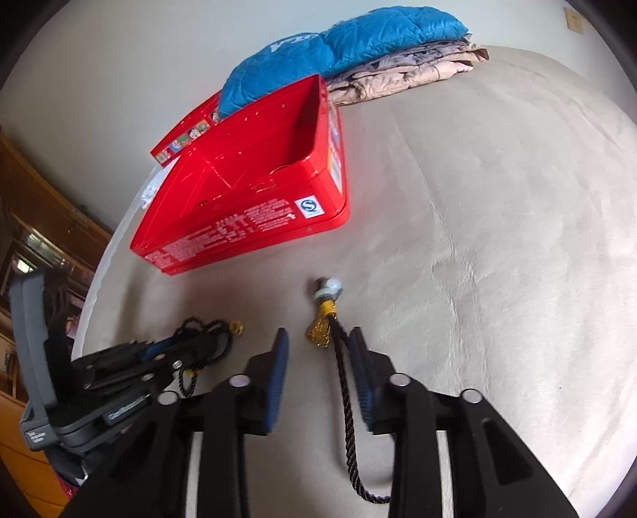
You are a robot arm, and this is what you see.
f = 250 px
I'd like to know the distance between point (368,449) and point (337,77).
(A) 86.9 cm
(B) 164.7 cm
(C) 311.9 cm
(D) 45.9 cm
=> (D)
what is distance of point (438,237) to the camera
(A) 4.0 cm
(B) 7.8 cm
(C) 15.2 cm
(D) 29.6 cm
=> (C)
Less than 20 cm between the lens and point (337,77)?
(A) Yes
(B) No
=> (B)
